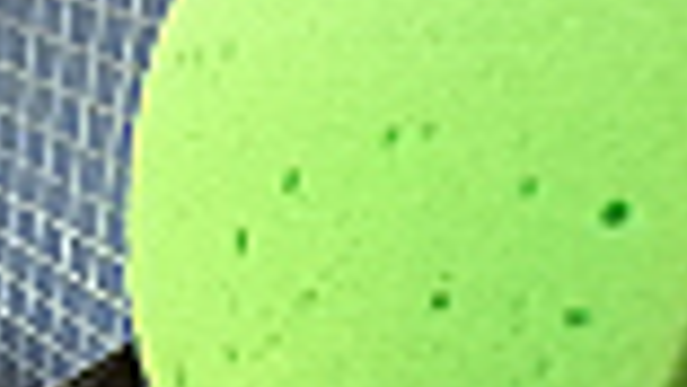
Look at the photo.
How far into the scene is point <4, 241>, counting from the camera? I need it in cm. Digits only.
97.2
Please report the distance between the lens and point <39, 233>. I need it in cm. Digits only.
93.2
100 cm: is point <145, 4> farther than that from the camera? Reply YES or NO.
NO.
